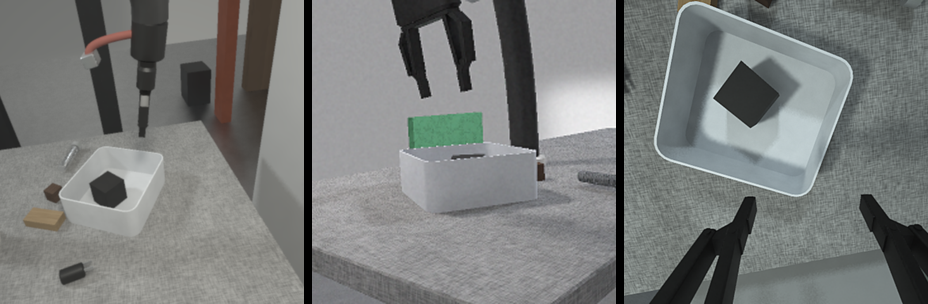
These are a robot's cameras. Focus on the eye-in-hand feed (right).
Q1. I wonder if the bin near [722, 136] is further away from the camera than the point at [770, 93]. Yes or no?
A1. yes

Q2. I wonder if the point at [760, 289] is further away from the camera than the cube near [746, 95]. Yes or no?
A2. yes

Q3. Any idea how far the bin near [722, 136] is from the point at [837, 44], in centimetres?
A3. approx 21.5cm

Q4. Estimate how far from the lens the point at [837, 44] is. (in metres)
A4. Around 0.264m.

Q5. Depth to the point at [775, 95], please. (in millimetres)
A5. Roughly 229mm.

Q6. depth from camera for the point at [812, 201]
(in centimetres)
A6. Approximately 32.1cm.

